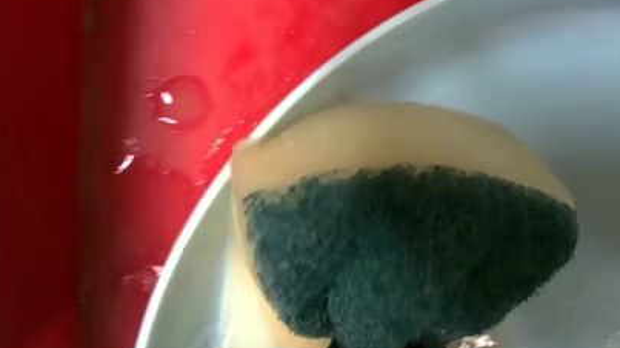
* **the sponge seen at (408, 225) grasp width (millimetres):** 60
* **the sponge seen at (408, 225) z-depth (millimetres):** 84
